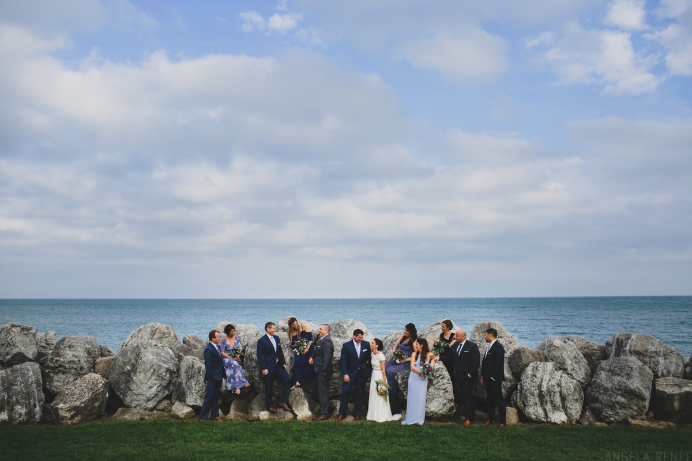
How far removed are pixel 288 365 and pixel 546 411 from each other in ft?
22.4

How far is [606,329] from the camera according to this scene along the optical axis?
52.0 meters

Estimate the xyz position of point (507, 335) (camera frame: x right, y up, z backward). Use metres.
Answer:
(4.97, -3.23, -14.70)

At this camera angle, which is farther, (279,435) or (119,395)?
(119,395)

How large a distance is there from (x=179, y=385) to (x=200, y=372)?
2.24 ft

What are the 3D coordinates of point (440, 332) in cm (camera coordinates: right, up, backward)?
(288, -311, -1460)

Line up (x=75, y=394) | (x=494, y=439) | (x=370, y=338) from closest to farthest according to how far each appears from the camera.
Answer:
(x=494, y=439)
(x=75, y=394)
(x=370, y=338)

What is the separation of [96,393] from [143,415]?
145 cm

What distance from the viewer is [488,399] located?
12141 millimetres

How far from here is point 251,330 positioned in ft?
62.4

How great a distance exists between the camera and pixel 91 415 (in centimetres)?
1246

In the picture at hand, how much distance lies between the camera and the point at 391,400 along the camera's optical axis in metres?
13.0

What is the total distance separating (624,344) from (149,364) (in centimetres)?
1339

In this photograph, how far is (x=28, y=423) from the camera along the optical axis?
1215 centimetres

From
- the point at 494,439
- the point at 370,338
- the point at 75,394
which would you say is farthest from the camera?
the point at 370,338

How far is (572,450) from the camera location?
9688 millimetres

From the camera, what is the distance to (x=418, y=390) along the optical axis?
12055 mm

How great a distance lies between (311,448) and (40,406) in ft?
25.1

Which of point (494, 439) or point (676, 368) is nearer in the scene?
point (494, 439)

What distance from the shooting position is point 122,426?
11.5 meters

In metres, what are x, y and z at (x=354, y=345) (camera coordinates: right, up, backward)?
(0.22, -3.06, -12.73)

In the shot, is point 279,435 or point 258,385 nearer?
point 279,435

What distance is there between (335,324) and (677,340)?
37.2 meters
